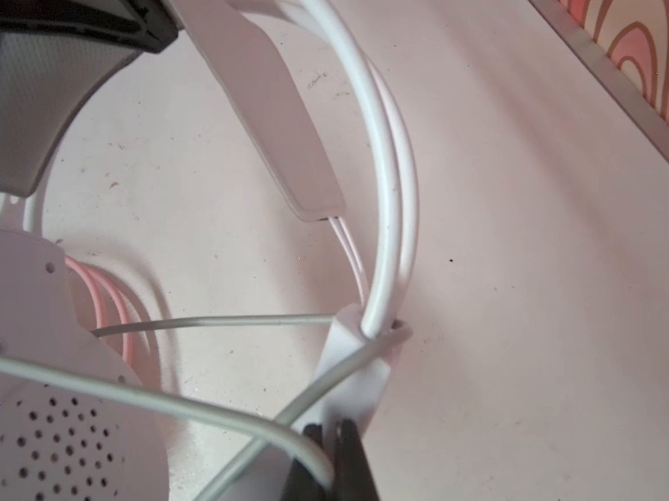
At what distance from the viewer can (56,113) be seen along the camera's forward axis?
0.155 m

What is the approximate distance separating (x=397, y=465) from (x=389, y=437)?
1.6 centimetres

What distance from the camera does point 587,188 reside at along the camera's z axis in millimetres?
303

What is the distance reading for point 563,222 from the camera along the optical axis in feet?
0.979

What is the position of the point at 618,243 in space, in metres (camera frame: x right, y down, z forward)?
(0.212, -0.006, 0.292)

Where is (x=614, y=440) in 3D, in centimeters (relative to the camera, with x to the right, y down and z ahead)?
(18.2, 11.5, 26.3)

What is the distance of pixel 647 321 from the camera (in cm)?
27.8

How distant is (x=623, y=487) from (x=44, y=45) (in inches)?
14.94

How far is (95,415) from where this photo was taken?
16.0cm

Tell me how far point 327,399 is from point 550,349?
0.241 m

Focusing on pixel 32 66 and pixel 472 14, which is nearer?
pixel 32 66

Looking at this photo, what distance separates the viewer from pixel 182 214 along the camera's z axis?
12.78 inches

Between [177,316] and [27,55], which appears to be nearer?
[27,55]

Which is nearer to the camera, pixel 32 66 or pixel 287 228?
pixel 32 66

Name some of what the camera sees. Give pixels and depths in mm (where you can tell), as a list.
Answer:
- thin grey cable (220, 322)
- perforated plastic ear cup (40, 453): 140 mm

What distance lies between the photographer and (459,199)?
0.309 meters

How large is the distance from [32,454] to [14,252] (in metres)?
0.072

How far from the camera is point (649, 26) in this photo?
12.01 inches
